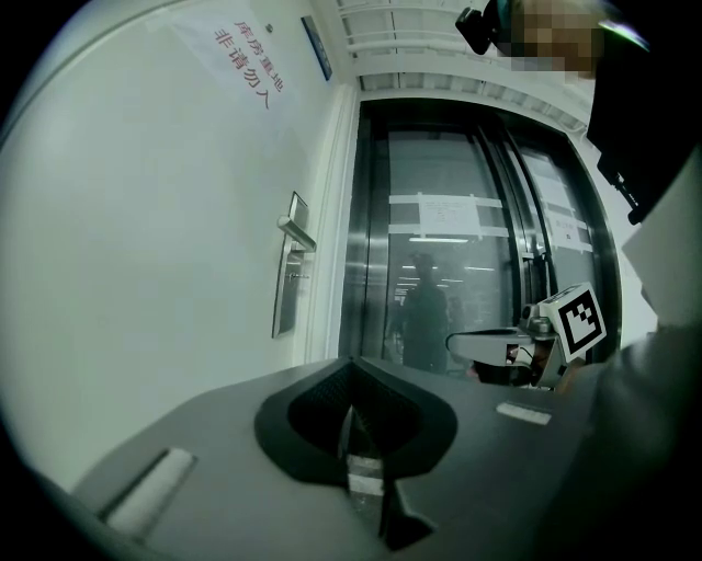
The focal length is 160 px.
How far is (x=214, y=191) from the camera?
0.561 feet

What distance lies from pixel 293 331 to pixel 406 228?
2.335 feet

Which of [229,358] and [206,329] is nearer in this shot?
[206,329]

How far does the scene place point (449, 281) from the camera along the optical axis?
0.718 metres

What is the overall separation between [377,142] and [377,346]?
125.3cm

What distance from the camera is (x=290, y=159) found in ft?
1.044

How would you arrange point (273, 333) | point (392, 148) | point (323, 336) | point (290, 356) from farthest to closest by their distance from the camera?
point (392, 148), point (323, 336), point (290, 356), point (273, 333)

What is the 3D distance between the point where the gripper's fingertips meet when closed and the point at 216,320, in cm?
21.3

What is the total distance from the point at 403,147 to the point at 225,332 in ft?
4.185

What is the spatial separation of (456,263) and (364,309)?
502 millimetres

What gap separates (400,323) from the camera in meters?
0.744

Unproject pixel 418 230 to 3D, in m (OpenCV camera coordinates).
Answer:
(0.346, -0.240, 0.785)

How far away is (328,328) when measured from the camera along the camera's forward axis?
18.32 inches

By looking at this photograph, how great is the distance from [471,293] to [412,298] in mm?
289

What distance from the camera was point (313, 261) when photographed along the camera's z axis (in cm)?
41.7

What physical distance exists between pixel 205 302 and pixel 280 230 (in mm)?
202

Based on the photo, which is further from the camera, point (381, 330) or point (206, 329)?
point (381, 330)

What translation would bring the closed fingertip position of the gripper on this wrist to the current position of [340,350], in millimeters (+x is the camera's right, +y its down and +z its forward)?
(-49, 254, 555)

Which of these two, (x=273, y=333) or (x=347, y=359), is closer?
(x=347, y=359)

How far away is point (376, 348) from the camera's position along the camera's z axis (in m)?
0.737

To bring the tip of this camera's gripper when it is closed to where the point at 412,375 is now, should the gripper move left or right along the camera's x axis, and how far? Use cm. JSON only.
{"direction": "right", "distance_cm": 2.6}

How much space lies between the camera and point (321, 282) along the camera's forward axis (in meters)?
0.445

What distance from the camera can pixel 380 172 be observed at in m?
0.880

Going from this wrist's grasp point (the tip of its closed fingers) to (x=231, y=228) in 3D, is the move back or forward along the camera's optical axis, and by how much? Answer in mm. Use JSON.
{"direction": "forward", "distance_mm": 101}

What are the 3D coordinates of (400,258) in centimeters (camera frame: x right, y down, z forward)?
(24.9, -9.7, 78.8)

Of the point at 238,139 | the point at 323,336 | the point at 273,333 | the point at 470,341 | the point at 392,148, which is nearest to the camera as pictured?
the point at 470,341

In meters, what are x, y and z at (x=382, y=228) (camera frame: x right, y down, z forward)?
(0.165, -0.255, 0.823)
